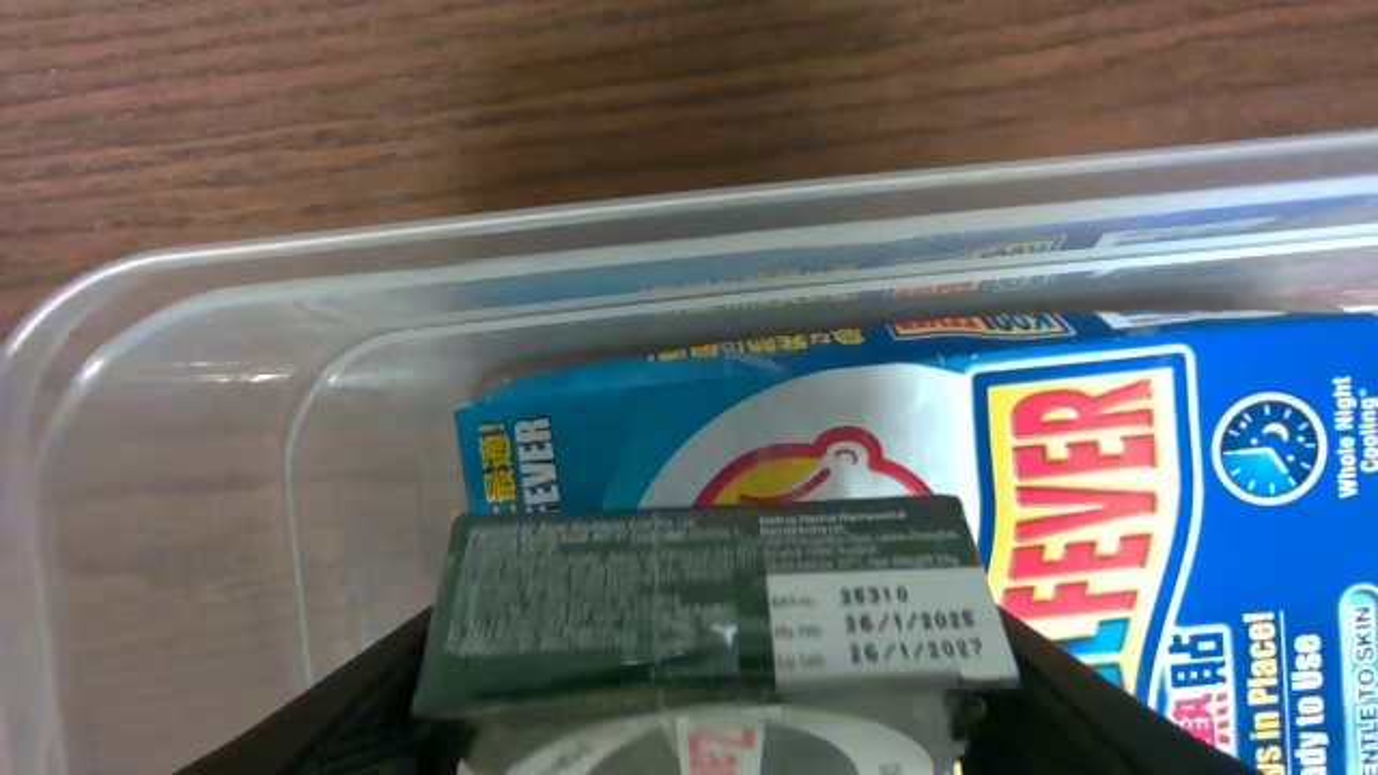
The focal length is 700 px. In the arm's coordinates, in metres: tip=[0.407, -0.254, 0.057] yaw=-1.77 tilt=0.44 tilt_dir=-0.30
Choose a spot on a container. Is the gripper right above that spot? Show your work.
Container: pixel (237, 377)
Going straight down, the gripper lands at: (689, 636)
Error right in the image: about -0.099 m
Error up in the image: about 0.035 m
Image right, in the arm's axes = (cos(yaw), sin(yaw)) = (cos(-1.77), sin(-1.77)) = (-0.198, -0.980)
Image up, in the arm's axes = (-sin(yaw), cos(yaw)) = (0.980, -0.198)
Move = error right * image right + error up * image up = -0.099 * (-0.198, -0.980) + 0.035 * (0.980, -0.198) = (0.054, 0.090) m
Target = tip + move = (0.407, -0.254) + (0.054, 0.090) = (0.461, -0.164) m
Distance to move = sqrt(0.054^2 + 0.090^2) = 0.105 m
Lined up (within 0.02 m)? 0.105 >= 0.02, so no
